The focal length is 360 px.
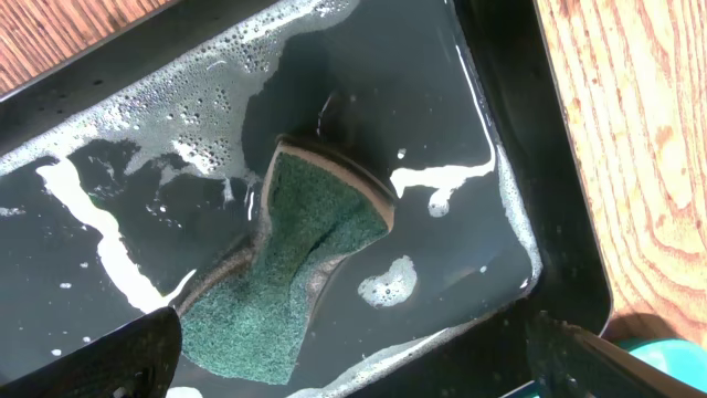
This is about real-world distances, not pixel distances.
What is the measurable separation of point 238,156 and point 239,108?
0.018 m

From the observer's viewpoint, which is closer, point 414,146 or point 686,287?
point 414,146

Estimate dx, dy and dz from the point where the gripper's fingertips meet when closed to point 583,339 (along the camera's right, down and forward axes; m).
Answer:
(0.049, -0.004, -0.020)

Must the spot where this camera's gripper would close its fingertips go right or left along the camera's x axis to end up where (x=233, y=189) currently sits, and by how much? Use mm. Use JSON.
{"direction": "left", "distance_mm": 48}

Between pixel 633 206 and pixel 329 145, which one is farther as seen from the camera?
pixel 633 206

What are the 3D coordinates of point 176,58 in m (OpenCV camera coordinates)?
(-0.062, -0.049, 0.123)

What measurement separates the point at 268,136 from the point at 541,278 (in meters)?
0.149

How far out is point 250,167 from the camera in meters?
0.142

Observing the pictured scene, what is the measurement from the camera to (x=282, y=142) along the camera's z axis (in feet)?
0.460

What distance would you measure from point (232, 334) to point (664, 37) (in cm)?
22.2

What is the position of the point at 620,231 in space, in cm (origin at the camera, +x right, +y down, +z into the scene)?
(14.2, 1.7, 19.0)

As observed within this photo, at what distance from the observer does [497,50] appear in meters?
0.129

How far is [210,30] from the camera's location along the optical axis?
0.120 meters

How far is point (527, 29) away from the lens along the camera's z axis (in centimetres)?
11.1

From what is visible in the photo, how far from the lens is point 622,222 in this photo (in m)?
0.189

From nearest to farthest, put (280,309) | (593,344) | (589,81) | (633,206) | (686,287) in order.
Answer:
1. (593,344)
2. (280,309)
3. (589,81)
4. (633,206)
5. (686,287)

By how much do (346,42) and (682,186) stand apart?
191 millimetres

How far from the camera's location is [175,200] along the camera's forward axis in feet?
0.466

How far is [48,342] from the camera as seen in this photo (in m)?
0.153

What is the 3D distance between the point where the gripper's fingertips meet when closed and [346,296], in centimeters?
7.5

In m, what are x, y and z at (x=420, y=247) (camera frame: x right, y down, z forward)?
(0.030, 0.022, 0.166)

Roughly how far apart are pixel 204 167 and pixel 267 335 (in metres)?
0.069

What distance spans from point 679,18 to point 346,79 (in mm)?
152

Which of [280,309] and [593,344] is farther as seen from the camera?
[280,309]

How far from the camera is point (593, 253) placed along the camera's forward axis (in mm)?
140

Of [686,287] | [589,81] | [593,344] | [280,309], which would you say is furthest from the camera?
[686,287]

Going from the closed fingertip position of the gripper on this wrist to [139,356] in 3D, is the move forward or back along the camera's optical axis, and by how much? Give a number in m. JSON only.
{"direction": "back", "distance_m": 0.018}
